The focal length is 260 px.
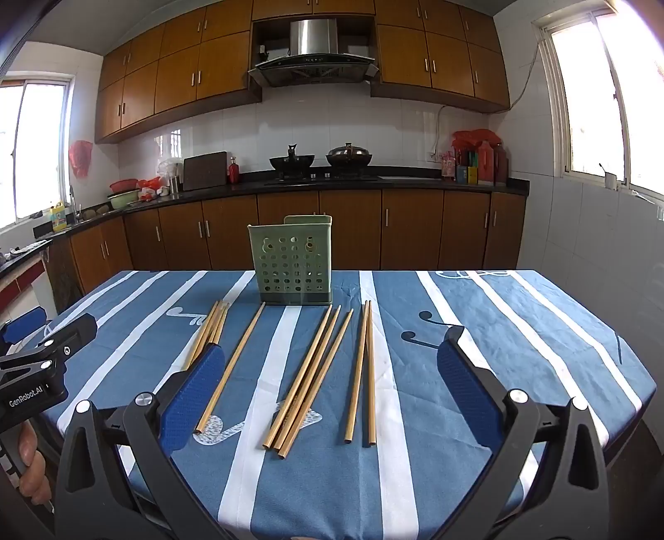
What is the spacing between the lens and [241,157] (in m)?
1.85

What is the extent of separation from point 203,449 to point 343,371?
7.16 inches

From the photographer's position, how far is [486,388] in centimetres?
6.8

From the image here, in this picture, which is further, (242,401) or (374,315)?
(374,315)

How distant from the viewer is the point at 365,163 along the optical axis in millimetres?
1604

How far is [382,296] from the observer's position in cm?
45.9

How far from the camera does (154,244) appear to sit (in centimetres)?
152.1

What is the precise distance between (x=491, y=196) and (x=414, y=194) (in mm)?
581

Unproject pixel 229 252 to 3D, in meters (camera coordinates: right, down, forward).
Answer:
(-0.659, -0.114, 1.562)

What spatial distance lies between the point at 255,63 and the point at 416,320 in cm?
198.5

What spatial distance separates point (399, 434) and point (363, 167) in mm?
1681

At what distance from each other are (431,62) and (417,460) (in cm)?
207.0

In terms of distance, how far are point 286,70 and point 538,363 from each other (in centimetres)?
191.7

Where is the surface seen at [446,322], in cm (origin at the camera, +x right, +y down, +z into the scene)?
(18.0, 8.3, 37.0)

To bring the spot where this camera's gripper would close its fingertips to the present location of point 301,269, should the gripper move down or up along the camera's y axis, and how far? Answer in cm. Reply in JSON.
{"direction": "up", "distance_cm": 3.7}

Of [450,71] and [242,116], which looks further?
[242,116]

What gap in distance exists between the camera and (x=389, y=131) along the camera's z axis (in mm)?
1802

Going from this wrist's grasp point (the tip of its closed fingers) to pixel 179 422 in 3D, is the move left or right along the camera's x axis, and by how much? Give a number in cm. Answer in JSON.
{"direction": "left", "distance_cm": 5.2}

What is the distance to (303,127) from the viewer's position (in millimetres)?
1783

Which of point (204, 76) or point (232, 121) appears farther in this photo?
point (232, 121)

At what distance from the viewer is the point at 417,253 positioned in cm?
159.9

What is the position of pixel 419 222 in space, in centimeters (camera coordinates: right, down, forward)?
(54.9, -29.8, 152.4)

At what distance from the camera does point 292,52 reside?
51.45 inches

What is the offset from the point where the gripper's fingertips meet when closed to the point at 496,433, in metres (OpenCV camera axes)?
(0.049, 0.013, -0.075)

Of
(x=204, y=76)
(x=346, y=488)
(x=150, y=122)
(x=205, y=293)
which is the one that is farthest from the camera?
(x=150, y=122)

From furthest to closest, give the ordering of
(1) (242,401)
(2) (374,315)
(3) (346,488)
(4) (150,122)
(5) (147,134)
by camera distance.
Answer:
(5) (147,134) > (4) (150,122) > (2) (374,315) > (1) (242,401) > (3) (346,488)

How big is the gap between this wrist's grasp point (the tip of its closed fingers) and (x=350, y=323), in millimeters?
257
